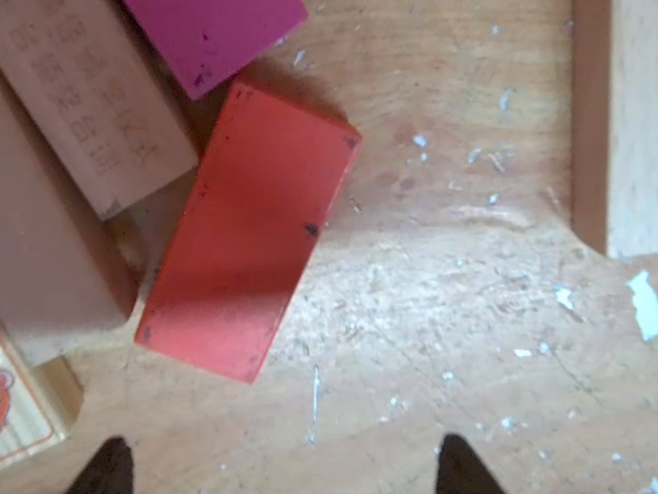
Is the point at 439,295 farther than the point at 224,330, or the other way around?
the point at 439,295

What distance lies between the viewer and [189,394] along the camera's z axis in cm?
14.6

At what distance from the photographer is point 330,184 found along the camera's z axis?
11.4 cm

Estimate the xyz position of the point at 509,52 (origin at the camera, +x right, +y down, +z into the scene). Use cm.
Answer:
(4.2, -4.3, 12.3)

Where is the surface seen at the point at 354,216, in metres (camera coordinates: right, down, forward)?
(0.006, -0.008, 0.133)

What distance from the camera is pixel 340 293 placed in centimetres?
14.1

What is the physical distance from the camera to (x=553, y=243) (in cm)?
14.3

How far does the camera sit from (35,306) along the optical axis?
115 mm

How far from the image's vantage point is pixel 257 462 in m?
0.156

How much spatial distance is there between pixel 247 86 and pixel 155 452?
0.099 meters

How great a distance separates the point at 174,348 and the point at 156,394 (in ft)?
0.093

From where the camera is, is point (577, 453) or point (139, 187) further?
point (577, 453)

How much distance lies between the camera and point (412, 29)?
0.118 meters

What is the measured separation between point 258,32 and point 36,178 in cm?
5.4

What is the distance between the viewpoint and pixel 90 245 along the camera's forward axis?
113mm

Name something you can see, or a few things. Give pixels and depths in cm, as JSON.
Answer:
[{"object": "red block", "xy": [248, 231], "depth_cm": 11.5}]

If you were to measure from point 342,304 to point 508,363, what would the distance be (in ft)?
0.160

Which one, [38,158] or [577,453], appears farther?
[577,453]
